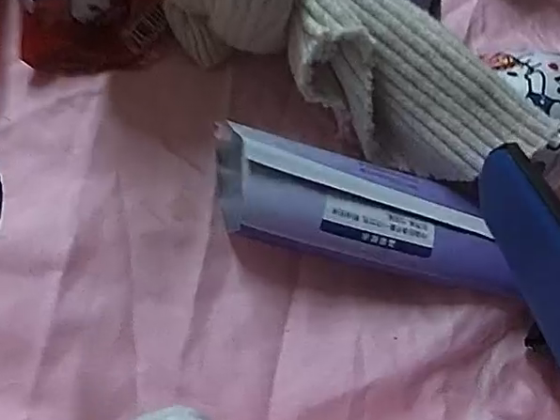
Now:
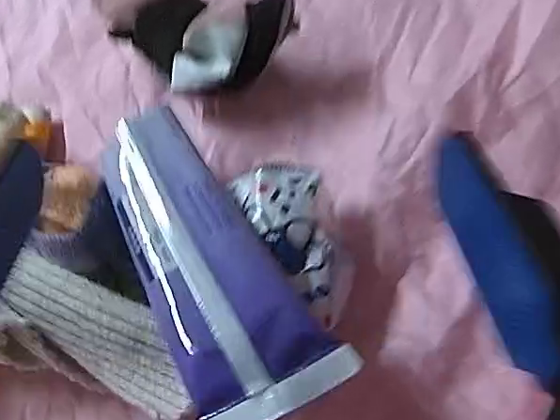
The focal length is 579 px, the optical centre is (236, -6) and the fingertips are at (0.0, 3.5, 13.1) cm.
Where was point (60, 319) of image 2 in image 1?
[411, 50]
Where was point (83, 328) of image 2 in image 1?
[434, 65]
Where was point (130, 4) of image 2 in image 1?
out of view
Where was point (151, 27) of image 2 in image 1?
out of view
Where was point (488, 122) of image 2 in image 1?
out of view
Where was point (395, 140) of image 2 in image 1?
out of view
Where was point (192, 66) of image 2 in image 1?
out of view
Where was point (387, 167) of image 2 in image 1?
out of view
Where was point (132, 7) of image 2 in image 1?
out of view
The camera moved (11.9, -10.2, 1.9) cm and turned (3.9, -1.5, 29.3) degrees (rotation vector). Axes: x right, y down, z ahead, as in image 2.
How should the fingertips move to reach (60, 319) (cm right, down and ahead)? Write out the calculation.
Match in image 1: (411, 50)
Lens distortion: too large to triangulate
Depth ~ 15.0 cm
Right of the camera ~ -5.4 cm
Down from the camera ~ 9.9 cm
From the fingertips = (right, down, depth) - fingertips = (-5.4, 9.9, 15.0) - (0.0, 3.5, 13.1) = (-5.4, 6.4, 1.9) cm
Is that point where the fingertips would close? no
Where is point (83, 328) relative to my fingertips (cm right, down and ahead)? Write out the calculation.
Match in image 1: (434, 65)
Lens distortion: too large to triangulate
Depth ~ 14.7 cm
Right of the camera ~ -4.6 cm
Down from the camera ~ 9.9 cm
From the fingertips = (right, down, depth) - fingertips = (-4.6, 9.9, 14.7) - (0.0, 3.5, 13.1) = (-4.6, 6.4, 1.6) cm
Is that point where the fingertips would close? no
